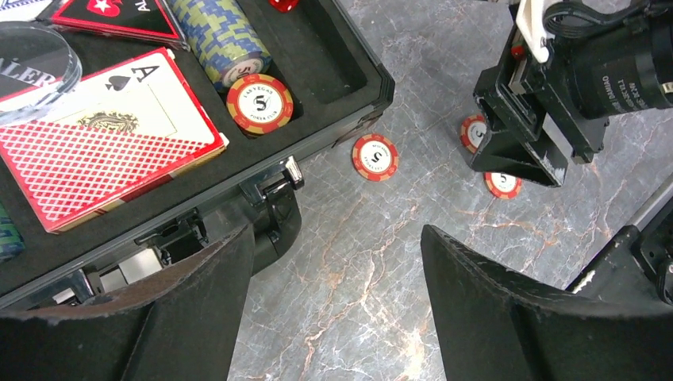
forward distance from the fingertips along the approach axis to the red-white poker chip at <374, 151>: 123 millimeters
the red-white poker chip at <374, 151> left or right of hand: right
